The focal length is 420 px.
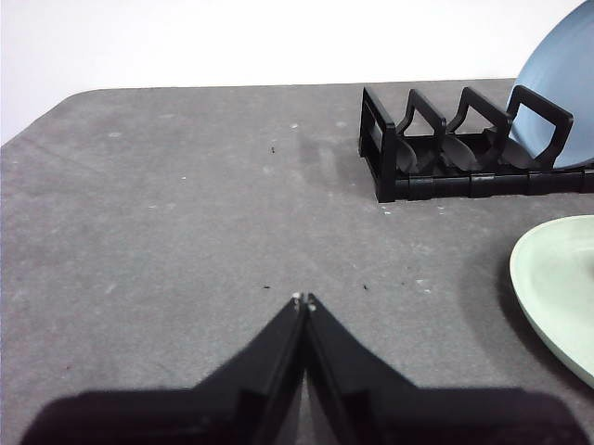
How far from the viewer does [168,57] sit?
0.718 m

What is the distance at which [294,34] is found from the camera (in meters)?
0.714

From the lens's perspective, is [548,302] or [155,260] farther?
[155,260]

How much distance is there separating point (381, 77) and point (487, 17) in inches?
7.73

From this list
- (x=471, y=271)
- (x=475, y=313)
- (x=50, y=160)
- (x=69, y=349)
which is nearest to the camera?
(x=69, y=349)

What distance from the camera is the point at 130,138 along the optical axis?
553mm

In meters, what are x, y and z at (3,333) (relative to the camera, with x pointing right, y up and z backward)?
(-0.199, -0.073, -0.280)

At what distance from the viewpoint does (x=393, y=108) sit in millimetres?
642

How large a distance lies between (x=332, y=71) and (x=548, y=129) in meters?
0.417

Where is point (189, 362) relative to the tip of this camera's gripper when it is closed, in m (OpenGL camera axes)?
(-0.070, -0.059, -0.126)

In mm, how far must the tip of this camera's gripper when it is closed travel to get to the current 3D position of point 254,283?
189

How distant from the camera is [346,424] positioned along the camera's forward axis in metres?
0.071

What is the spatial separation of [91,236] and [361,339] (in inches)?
9.88

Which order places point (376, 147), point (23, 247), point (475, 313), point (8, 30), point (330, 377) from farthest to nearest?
point (8, 30) > point (376, 147) > point (23, 247) > point (475, 313) > point (330, 377)

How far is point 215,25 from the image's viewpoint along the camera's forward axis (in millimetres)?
698

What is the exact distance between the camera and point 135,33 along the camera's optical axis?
69.6cm

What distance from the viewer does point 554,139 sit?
0.406 m

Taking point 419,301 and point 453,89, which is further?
point 453,89

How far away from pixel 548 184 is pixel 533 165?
2.4 cm

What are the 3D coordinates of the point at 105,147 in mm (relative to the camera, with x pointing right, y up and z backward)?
(-247, 94, -528)

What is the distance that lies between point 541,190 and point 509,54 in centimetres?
45.0

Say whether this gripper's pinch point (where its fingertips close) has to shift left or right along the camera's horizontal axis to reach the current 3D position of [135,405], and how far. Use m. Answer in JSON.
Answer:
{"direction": "left", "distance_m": 0.022}

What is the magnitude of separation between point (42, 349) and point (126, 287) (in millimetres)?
66

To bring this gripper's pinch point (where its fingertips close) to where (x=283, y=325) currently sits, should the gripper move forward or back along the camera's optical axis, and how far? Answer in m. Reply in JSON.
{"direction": "back", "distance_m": 0.027}

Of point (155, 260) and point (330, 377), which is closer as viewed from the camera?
point (330, 377)

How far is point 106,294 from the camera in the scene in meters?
0.309

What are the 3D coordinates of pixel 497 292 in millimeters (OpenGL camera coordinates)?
(141, -50, -307)
